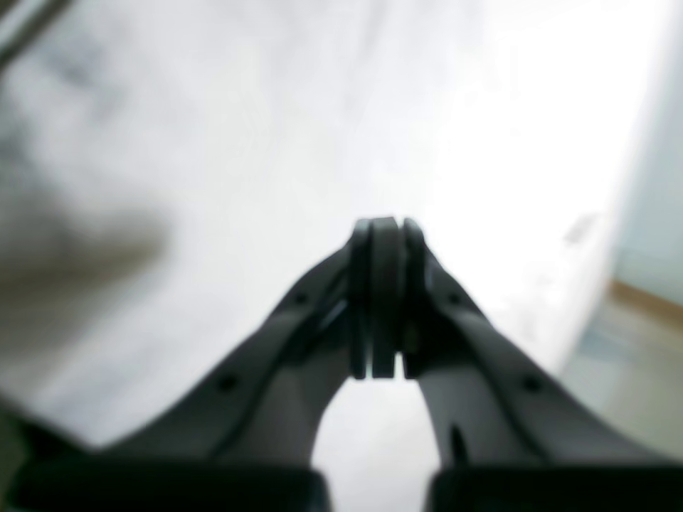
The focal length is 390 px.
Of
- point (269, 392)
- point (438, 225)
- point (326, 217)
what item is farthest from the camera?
point (438, 225)

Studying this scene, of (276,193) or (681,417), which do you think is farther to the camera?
(681,417)

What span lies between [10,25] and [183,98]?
40 mm

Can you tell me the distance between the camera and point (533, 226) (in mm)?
359

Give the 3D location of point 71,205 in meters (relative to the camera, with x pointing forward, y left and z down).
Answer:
(0.117, 0.076, -0.014)

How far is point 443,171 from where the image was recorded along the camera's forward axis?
0.22 metres

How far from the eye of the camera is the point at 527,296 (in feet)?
1.41

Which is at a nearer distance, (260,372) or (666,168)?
(260,372)

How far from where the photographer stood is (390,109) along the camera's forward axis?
17.9 centimetres

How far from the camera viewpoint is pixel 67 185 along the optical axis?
0.376 feet

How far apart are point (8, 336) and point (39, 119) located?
0.203 ft

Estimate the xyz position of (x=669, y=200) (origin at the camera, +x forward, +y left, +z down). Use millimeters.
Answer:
(661, -613, -104)

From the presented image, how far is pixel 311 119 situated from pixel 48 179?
8.6 centimetres

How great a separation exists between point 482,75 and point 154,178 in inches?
7.22

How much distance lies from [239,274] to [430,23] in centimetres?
14.2

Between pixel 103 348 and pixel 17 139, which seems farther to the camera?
pixel 103 348

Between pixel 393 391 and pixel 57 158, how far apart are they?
0.25 meters

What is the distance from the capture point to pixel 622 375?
2.757ft

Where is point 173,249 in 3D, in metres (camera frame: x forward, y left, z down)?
(0.140, 0.057, -0.002)

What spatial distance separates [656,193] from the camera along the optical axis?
67.0 cm

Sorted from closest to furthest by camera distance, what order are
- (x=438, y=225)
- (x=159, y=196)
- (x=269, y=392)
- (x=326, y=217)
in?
(x=269, y=392)
(x=159, y=196)
(x=326, y=217)
(x=438, y=225)

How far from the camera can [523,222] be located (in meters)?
0.34

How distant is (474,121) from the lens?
0.745ft
